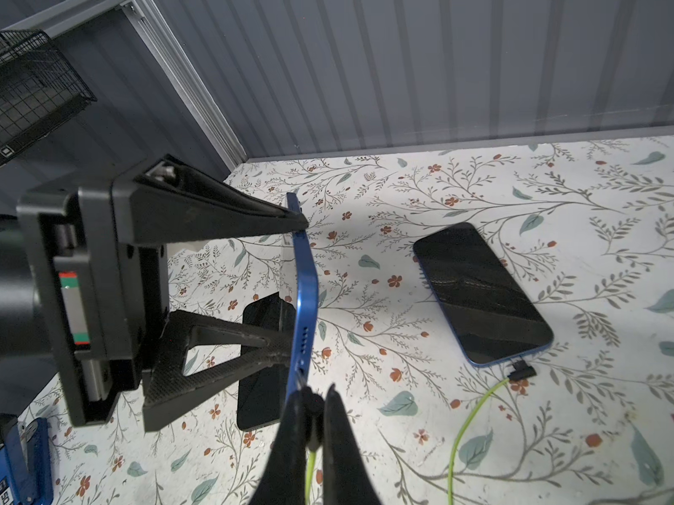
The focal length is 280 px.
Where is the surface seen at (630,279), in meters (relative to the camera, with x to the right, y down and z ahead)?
(0.250, 0.022, 0.261)

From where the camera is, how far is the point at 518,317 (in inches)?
10.37

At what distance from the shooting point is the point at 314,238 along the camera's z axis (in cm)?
43.9

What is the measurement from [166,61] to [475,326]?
757mm

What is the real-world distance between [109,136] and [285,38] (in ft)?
1.264

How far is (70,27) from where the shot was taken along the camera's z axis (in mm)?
444

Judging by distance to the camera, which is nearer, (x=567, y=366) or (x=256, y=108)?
(x=567, y=366)

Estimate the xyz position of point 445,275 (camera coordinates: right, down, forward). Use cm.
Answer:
(11.5, 2.2, 31.3)

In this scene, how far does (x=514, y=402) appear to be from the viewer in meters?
0.233

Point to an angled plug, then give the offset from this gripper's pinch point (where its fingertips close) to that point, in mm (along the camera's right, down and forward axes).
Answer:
(522,373), offset (154, 41, 143)

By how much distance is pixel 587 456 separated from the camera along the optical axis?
0.203 m

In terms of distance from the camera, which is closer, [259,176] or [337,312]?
[337,312]

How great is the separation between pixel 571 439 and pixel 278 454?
0.244 metres

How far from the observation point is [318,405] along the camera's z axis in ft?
0.279

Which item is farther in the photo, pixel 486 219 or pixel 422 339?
pixel 486 219

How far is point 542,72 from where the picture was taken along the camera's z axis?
0.368 m

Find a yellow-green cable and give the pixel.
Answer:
[310,469]

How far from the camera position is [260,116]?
0.636 metres

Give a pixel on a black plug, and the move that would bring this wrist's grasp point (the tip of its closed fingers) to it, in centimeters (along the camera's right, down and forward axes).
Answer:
(311, 409), offset (-0.1, -0.7, -1.4)

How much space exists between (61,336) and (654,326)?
1.211 ft
